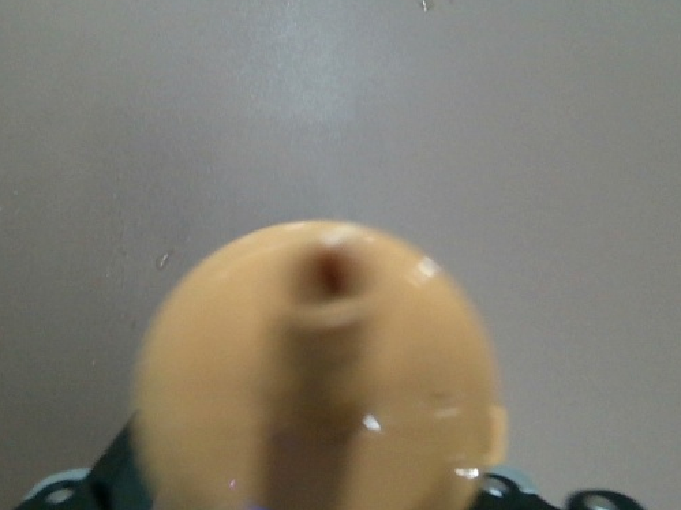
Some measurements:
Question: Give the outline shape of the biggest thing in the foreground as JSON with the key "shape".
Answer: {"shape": "round"}

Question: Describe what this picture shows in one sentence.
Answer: A blurry, shiny, tan rounded object with a small dark hole near its top sits close to the camera in front of a plain grey surface, with dark mechanical parts at the bottom edge.

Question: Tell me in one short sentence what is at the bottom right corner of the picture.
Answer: It is a dark mechanical part with round metal fasteners, probably part of the gripper.

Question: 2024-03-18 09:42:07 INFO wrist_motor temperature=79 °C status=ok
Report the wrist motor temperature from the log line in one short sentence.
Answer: The wrist motor temperature is 79 °C.

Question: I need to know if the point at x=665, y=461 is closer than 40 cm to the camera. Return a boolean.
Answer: True

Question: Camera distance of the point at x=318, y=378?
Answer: 15.2 cm

